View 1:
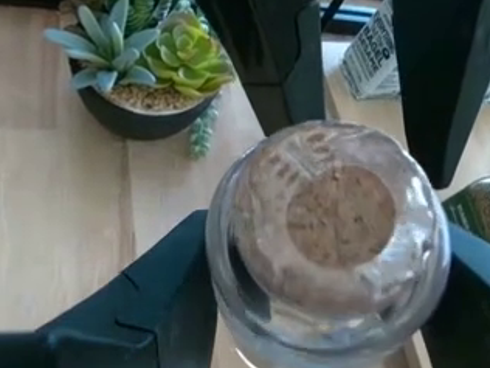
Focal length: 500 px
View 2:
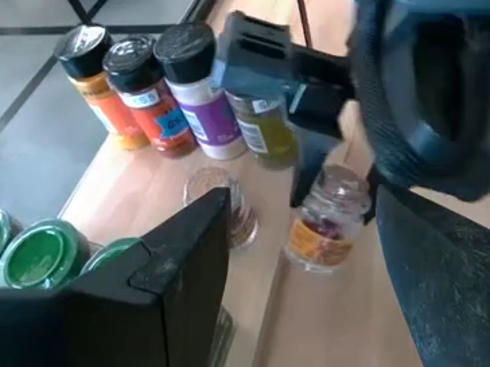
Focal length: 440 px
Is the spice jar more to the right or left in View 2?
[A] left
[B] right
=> B
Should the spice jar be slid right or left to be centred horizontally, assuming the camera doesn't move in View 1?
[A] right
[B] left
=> B
